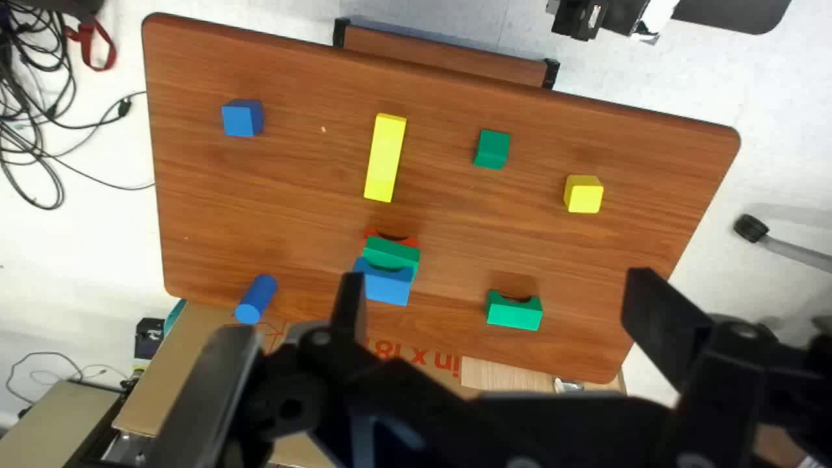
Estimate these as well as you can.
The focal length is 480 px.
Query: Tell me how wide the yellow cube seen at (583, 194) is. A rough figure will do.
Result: 4 cm.
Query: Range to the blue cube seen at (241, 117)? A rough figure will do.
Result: 46 cm.
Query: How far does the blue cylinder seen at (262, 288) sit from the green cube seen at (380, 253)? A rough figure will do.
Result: 17 cm.
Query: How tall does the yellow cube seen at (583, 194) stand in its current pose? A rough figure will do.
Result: 3 cm.
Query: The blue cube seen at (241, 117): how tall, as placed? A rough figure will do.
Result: 3 cm.
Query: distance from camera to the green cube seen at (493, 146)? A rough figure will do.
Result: 47 cm.
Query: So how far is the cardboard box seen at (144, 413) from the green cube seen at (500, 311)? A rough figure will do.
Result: 41 cm.
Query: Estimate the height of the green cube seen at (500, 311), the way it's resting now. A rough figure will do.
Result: 3 cm.
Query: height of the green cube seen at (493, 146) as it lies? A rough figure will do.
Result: 2 cm.
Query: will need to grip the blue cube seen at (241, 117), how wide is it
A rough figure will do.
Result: 4 cm.
